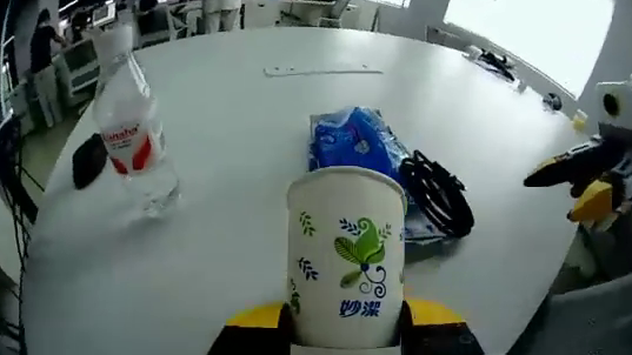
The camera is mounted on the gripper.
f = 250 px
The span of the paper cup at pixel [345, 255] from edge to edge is 5.1 cm.
